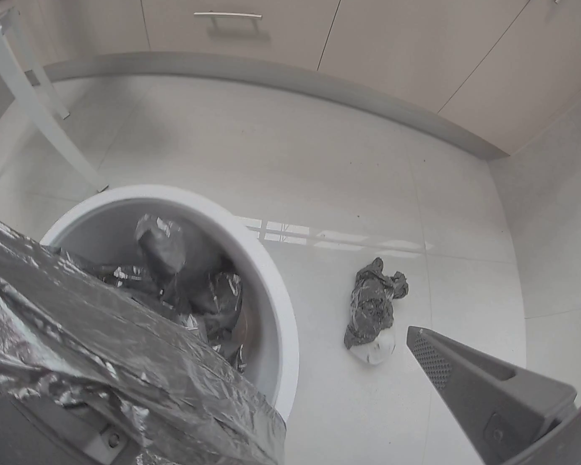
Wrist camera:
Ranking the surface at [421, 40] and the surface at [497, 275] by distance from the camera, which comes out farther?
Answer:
the surface at [497, 275]
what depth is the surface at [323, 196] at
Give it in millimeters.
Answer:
470 millimetres
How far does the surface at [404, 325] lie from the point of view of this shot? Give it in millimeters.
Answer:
400 millimetres
